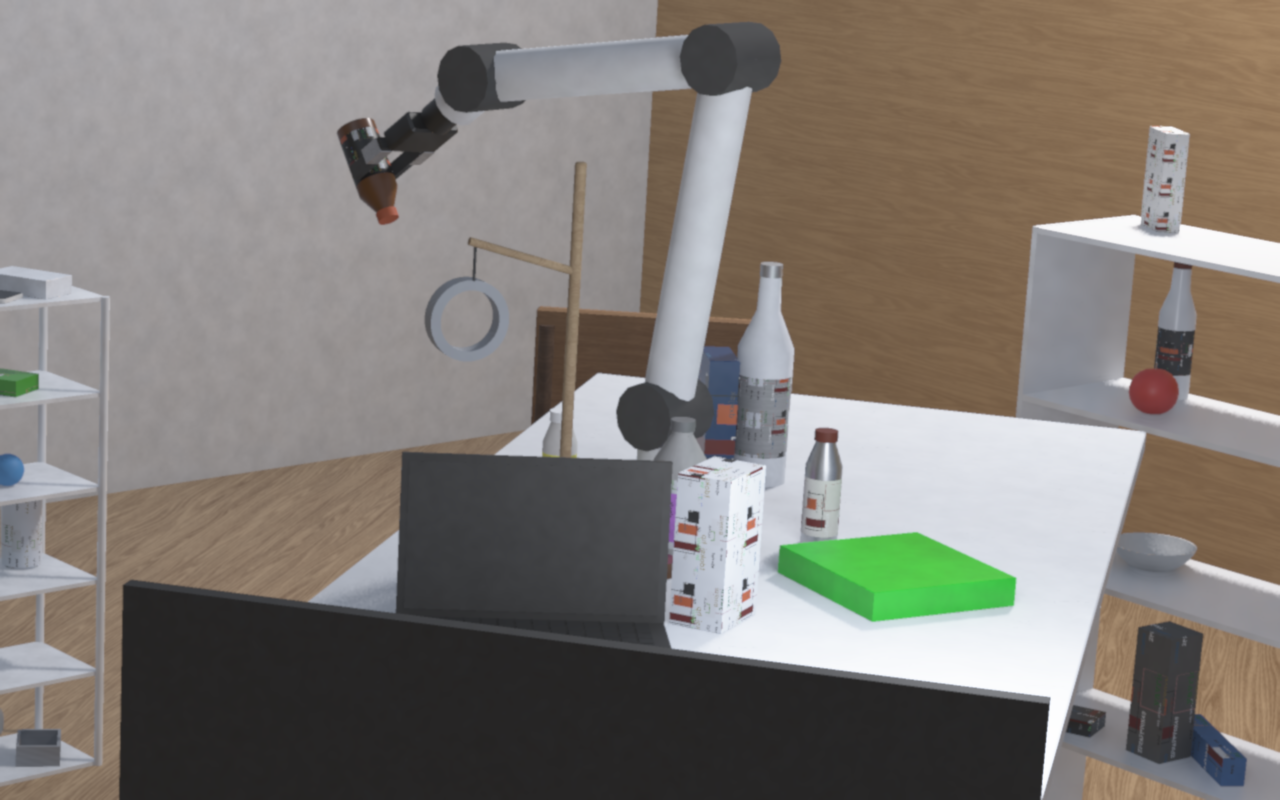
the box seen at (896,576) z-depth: 3.33 metres
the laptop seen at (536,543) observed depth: 3.15 metres
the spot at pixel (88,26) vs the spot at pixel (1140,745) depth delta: 1.99 metres
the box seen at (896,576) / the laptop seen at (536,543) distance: 0.46 metres
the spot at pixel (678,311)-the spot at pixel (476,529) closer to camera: the spot at pixel (476,529)
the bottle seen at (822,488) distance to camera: 3.54 metres
